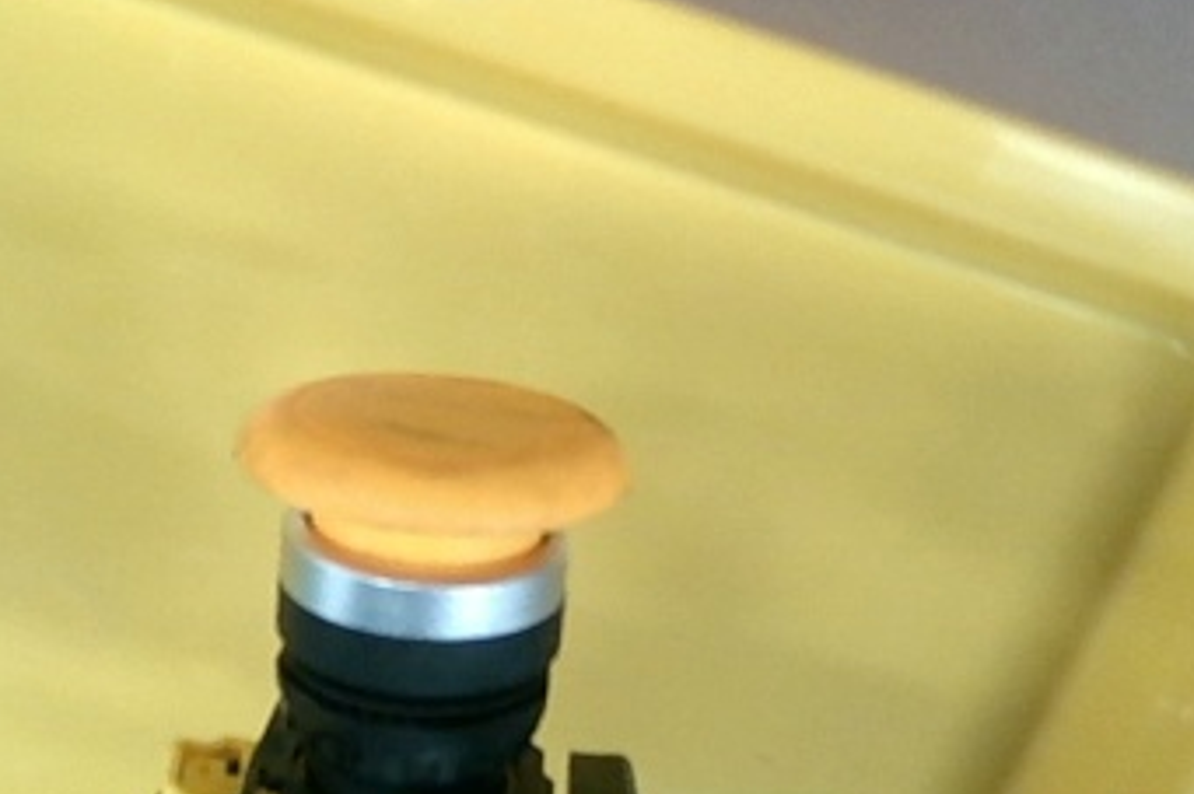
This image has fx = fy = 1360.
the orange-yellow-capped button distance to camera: 0.132 meters
